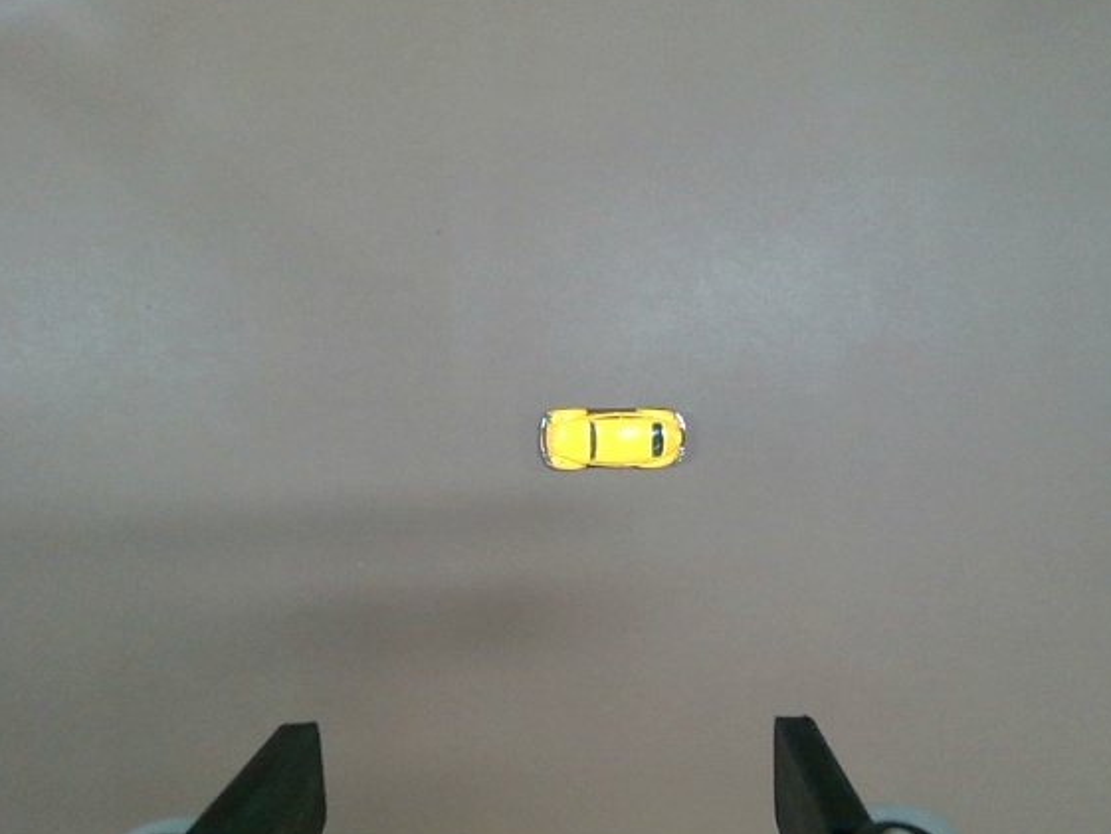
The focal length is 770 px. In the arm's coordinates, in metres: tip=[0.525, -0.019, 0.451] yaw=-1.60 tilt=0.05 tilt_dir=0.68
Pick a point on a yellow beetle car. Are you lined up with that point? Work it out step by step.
Yellow beetle car: at (579, 436)
Spot straight below the gripper: (602, 481)
Gap right in the picture ≈ -0.017 m
Gap up in the picture ≈ 0.038 m
Picture right, in the arm's axes = (cos(yaw), sin(yaw)) = (cos(-1.60), sin(-1.60)) = (-0.029, -1.000)
Picture up, in the arm's axes = (-sin(yaw), cos(yaw)) = (1.000, -0.029)
Move = gap right · picture right + gap up · picture up = -0.017 · (-0.029, -1.000) + 0.038 · (1.000, -0.029) = (0.038, 0.016) m
Target = tip + move = (0.525, -0.019) + (0.038, 0.016) = (0.563, -0.003) m
Length of the move = √(0.038² + 0.016²) = 0.041 m
Lined up (within 0.02 m)? 0.041 ≥ 0.02, so no
